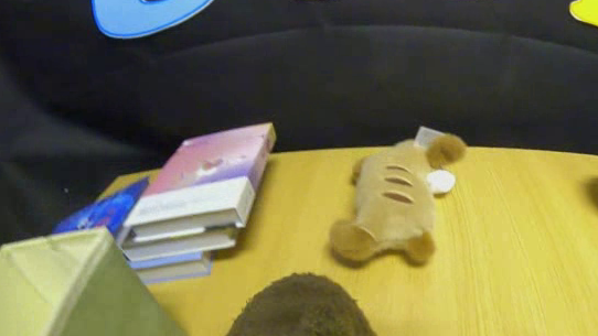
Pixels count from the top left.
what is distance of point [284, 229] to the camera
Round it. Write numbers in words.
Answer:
Forty-eight centimetres.
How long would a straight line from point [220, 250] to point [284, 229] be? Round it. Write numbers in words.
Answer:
Nine centimetres.
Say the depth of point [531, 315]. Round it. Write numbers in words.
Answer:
Twenty-seven centimetres.
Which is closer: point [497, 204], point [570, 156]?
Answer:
Point [497, 204].
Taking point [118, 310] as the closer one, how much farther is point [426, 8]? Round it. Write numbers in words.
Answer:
Thirty centimetres.
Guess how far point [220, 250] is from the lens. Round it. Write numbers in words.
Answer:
Forty-seven centimetres.
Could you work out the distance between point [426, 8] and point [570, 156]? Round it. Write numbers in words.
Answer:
Forty centimetres.
